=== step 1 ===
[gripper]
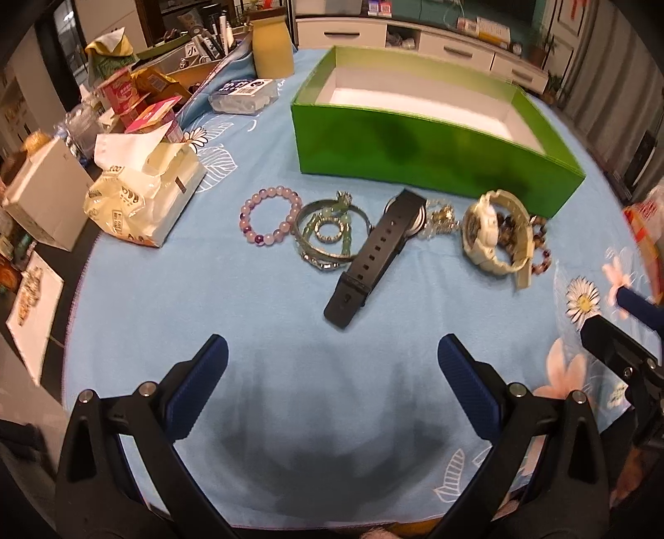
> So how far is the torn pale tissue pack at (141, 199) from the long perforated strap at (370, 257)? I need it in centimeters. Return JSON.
{"estimate_cm": 18.4}
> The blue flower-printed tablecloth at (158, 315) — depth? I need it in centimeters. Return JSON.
{"estimate_cm": 16.1}
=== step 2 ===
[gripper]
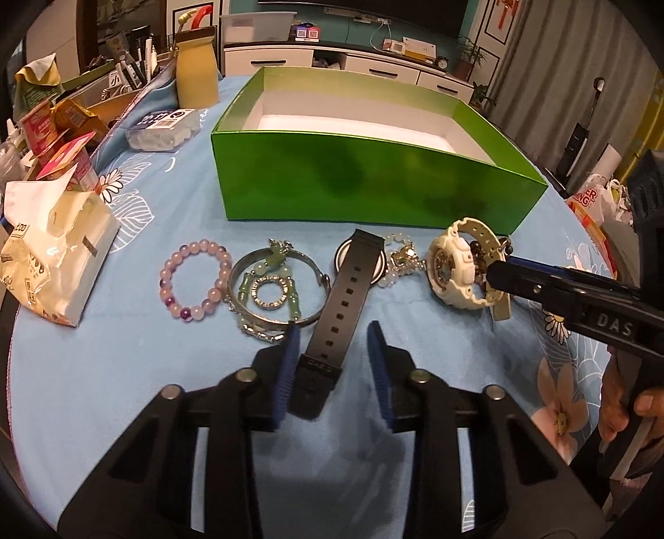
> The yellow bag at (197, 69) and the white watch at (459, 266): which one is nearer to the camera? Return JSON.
{"estimate": "white watch"}
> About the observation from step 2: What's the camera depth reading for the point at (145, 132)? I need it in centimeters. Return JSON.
{"estimate_cm": 20.9}
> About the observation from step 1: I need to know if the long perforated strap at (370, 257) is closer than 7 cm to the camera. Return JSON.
{"estimate": false}
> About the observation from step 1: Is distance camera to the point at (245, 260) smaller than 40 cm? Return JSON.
{"estimate": true}
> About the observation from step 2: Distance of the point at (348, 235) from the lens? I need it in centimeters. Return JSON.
{"estimate_cm": 18.7}
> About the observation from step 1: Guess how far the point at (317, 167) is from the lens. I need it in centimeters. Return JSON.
{"estimate_cm": 21.5}
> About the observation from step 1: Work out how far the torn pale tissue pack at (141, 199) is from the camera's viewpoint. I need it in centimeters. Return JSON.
{"estimate_cm": 16.0}
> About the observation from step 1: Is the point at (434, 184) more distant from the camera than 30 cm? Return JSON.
{"estimate": false}
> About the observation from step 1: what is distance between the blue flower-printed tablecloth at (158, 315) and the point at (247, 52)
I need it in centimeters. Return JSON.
{"estimate_cm": 41.3}
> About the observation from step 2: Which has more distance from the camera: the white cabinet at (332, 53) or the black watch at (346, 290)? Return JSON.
{"estimate": "white cabinet"}
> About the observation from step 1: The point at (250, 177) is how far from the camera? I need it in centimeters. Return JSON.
{"estimate_cm": 22.4}
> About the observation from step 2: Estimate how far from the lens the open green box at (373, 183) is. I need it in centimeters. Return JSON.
{"estimate_cm": 16.3}
